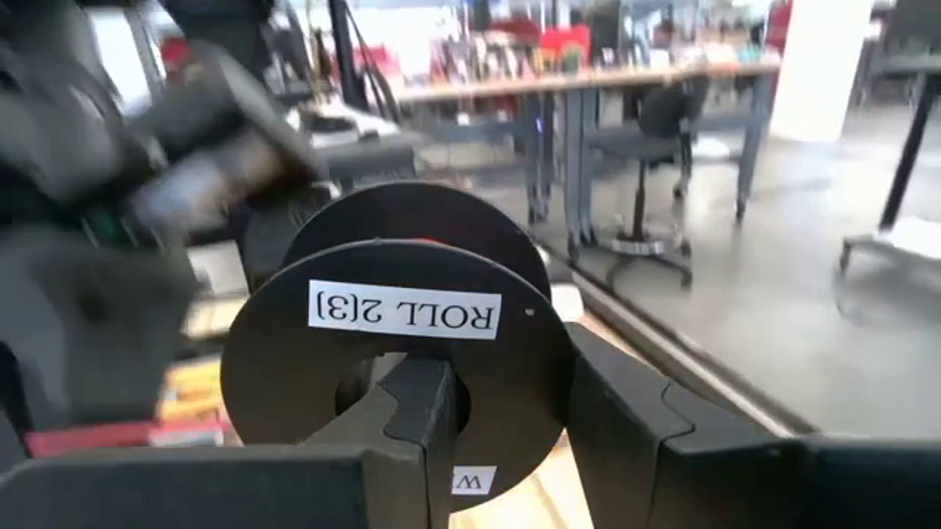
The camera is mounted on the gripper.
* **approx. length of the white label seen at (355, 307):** 3 cm
